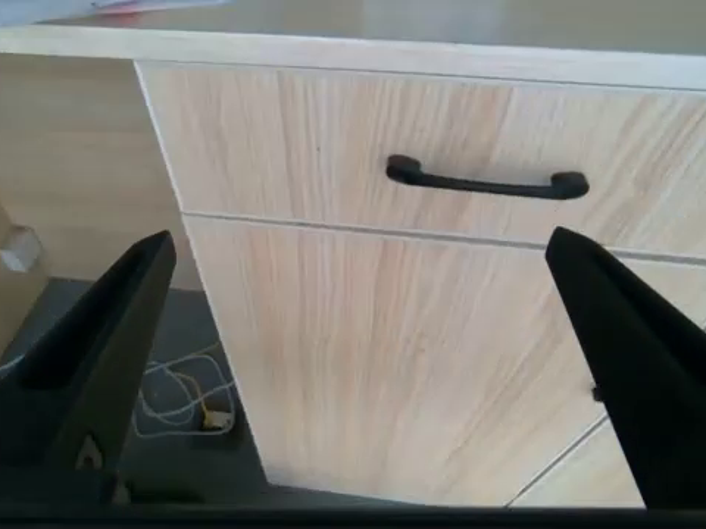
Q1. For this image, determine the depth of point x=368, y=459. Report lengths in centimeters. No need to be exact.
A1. 79 cm

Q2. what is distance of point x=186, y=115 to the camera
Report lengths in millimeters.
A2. 306 mm

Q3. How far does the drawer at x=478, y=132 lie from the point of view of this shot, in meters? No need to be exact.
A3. 0.30 m

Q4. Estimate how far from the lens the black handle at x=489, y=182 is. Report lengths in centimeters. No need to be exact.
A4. 32 cm

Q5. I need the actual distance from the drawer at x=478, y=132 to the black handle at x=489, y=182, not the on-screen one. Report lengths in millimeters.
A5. 34 mm

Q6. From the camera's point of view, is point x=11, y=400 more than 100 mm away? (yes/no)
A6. no

